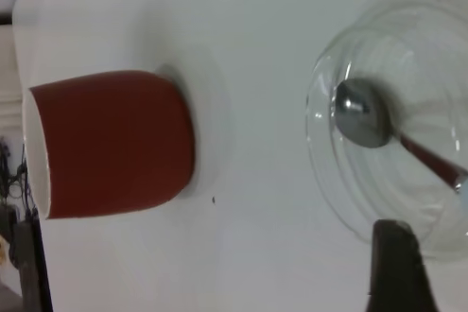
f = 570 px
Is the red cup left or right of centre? Left
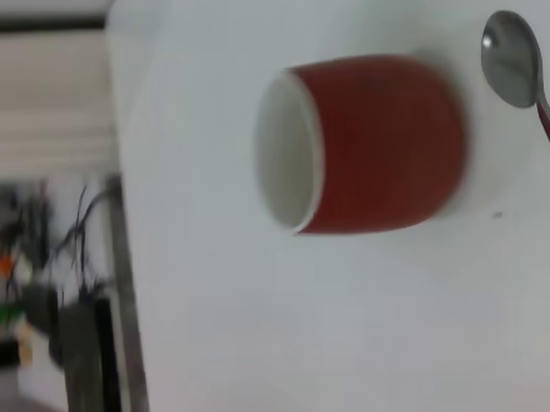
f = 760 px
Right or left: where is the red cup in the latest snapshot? Right
